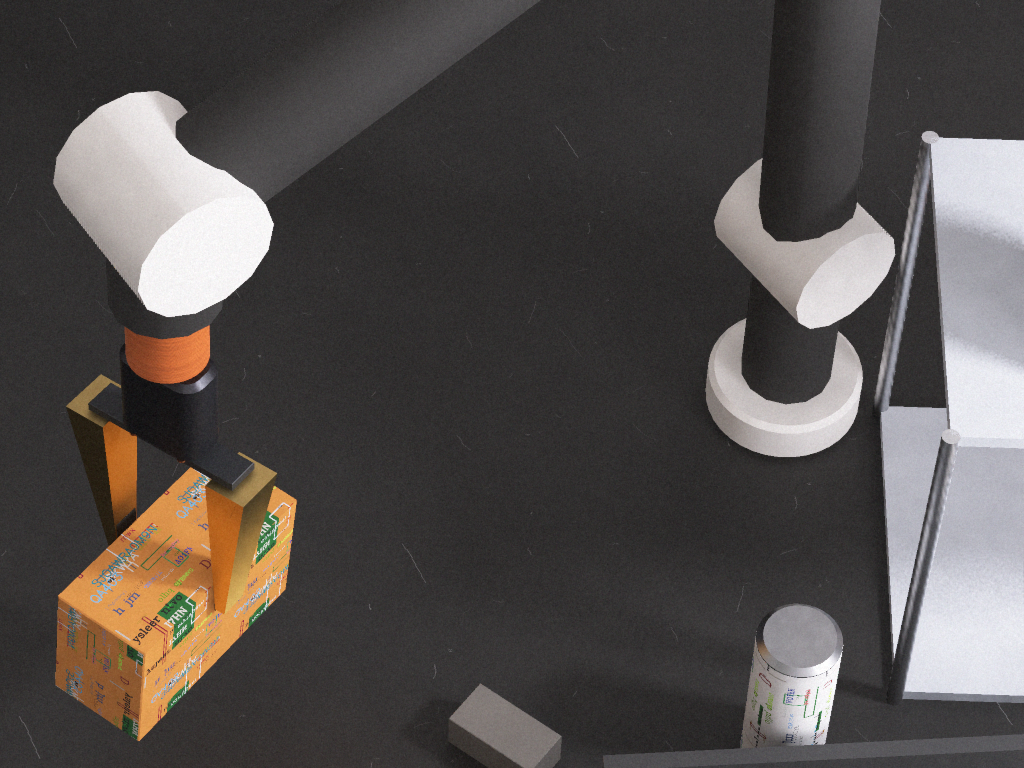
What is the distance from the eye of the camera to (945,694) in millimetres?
1974

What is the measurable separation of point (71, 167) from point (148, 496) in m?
0.520

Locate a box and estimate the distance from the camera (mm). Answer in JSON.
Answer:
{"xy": [161, 608], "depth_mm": 1767}

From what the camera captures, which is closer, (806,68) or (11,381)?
(806,68)

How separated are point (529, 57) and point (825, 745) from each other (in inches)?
26.67

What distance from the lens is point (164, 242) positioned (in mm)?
1546

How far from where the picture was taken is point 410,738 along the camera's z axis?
1.956m

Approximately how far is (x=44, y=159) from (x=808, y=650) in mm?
742

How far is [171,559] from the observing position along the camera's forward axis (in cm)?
179.1

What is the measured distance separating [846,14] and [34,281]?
0.687 meters

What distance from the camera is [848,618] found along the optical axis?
6.617 feet

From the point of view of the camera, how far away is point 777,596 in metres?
2.027

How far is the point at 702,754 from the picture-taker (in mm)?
1865

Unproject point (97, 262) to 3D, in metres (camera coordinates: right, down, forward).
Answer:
(-0.298, -0.087, 2.193)

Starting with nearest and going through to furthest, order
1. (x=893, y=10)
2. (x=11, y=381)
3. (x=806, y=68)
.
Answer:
1. (x=806, y=68)
2. (x=11, y=381)
3. (x=893, y=10)

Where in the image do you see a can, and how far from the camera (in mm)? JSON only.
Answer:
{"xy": [792, 678], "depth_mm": 1838}

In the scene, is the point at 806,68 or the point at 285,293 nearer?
the point at 806,68

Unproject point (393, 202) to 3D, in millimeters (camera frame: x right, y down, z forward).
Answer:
(-87, -133, 2233)

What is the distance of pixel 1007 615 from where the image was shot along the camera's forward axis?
2.009 meters
